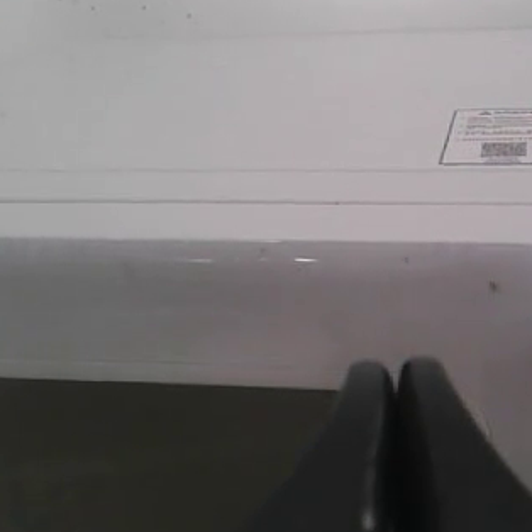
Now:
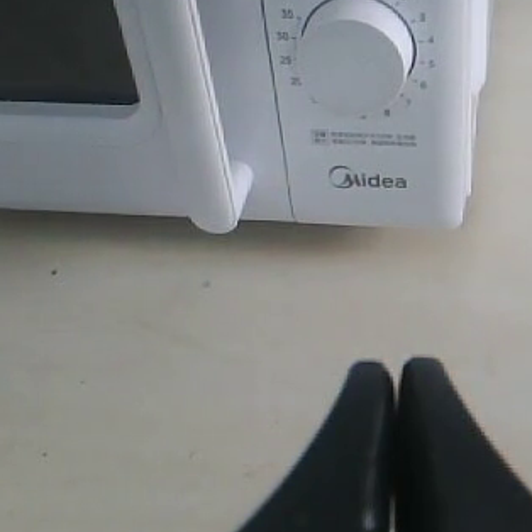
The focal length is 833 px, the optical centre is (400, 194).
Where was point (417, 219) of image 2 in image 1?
out of view
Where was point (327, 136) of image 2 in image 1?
out of view
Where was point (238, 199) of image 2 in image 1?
out of view
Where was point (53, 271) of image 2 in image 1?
out of view
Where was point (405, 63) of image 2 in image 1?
out of view
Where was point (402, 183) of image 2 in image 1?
out of view
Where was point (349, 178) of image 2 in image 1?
out of view
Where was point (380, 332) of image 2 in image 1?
out of view
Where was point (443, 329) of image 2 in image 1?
out of view
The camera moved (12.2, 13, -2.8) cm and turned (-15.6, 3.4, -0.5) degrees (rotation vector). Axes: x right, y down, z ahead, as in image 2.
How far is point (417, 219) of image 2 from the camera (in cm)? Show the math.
Same point in image 1: out of view, so can't triangulate
Estimated depth: about 37.8 cm
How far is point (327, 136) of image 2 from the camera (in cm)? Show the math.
Same point in image 1: out of view, so can't triangulate
Estimated depth: about 35.9 cm
